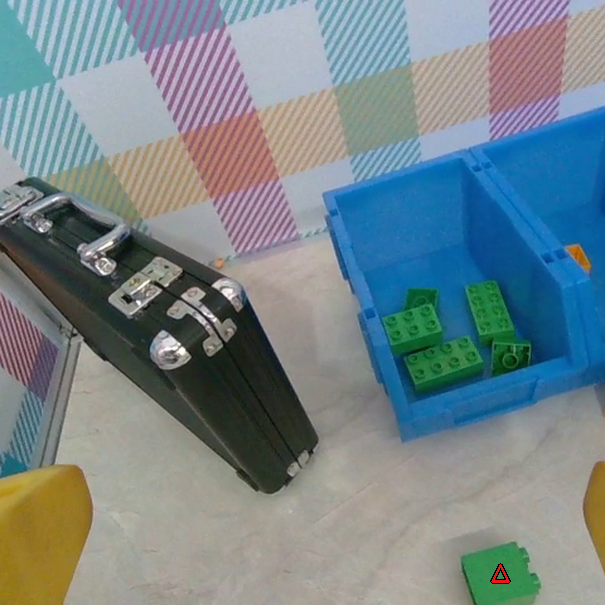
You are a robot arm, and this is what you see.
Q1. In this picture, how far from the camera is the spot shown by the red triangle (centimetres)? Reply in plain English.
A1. In this image, the depth of the spot shown by the red triangle is roughly 31.5 cm.

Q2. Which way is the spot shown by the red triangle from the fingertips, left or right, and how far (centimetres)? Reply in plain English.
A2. Laterally, the spot shown by the red triangle lies away from the gripper tips by 10.8 cm right.

